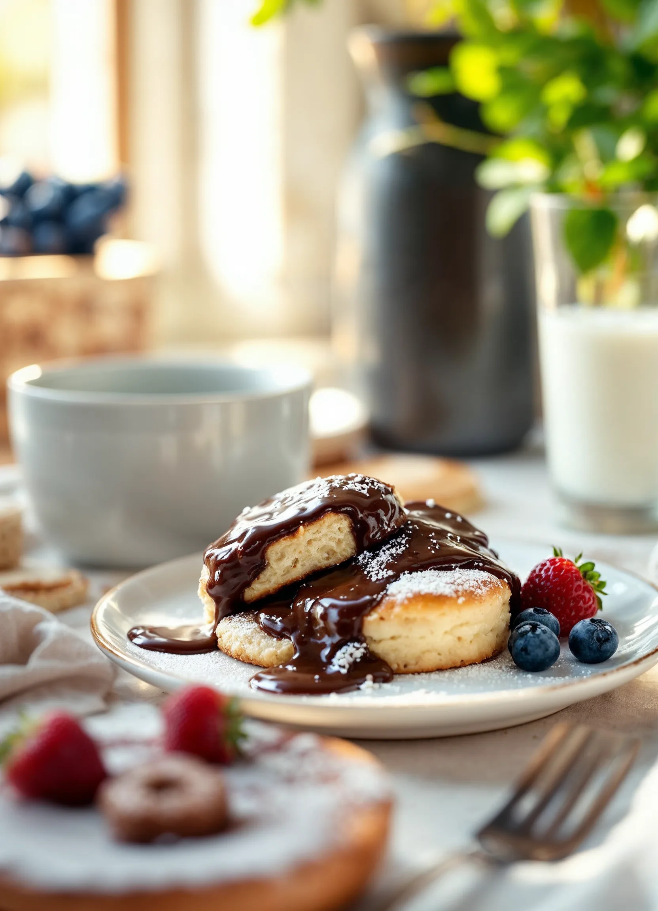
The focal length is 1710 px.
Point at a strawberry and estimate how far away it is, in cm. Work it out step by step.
Position in the image: (564, 589)
Edge pixels: (526, 580), (600, 598)
Size in the image = √((600 - 526)² + (598 - 580)²) = 76 px
Actual size ≈ 2.6 cm
Distance from the camera = focal length × actual size / size in the image = 1710 × 2.6 / 76 = 58.5 cm
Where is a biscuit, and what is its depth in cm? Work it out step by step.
Position in the image: (405, 624)
Edge pixels: (220, 646), (507, 610)
Size in the image = √((507 - 220)² + (646 - 610)²) = 289 px
Actual size ≈ 9.4 cm
Distance from the camera = focal length × actual size / size in the image = 1710 × 9.4 / 289 = 55.6 cm
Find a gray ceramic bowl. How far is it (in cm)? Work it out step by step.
Position in the image: (152, 450)
Edge pixels: (21, 466), (308, 433)
Size in the image = √((308 - 21)² + (466 - 433)²) = 289 px
Actual size ≈ 12.0 cm
Distance from the camera = focal length × actual size / size in the image = 1710 × 12.0 / 289 = 71.0 cm
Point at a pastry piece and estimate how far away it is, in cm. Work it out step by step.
Position in the image: (383, 610)
Edge pixels: (224, 651), (509, 569)
Size in the image = √((509 - 224)² + (651 - 569)²) = 297 px
Actual size ≈ 9.6 cm
Distance from the camera = focal length × actual size / size in the image = 1710 × 9.6 / 297 = 55.3 cm
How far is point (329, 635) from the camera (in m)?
0.549
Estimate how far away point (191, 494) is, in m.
0.705
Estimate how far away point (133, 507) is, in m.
0.702
